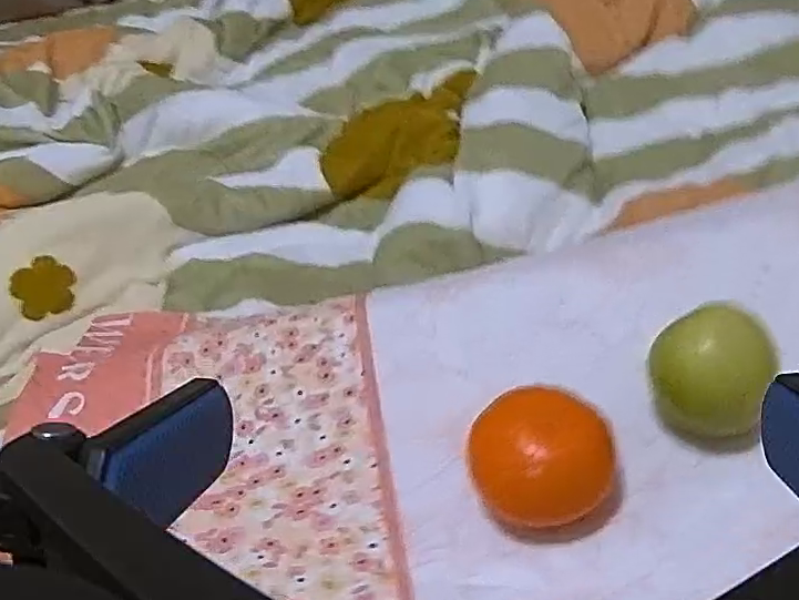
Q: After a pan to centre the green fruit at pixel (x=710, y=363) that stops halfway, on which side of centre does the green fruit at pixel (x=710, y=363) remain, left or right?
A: right
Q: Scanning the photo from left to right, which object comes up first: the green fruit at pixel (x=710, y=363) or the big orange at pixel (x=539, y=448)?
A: the big orange
